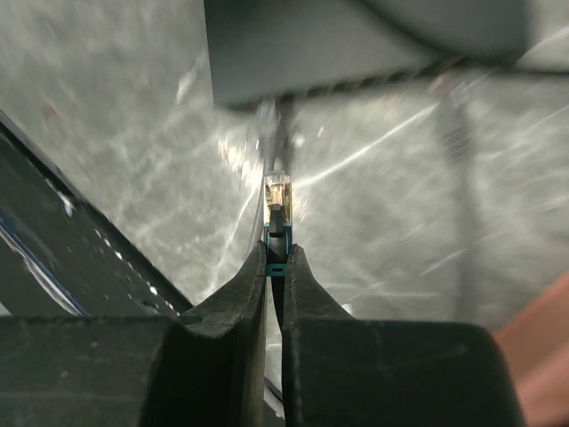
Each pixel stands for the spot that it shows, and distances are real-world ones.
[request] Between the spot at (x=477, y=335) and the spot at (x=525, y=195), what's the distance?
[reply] Approx. 0.178 m
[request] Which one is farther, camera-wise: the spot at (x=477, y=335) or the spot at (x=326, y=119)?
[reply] The spot at (x=326, y=119)
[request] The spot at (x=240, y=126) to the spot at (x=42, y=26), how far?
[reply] Approx. 0.187 m
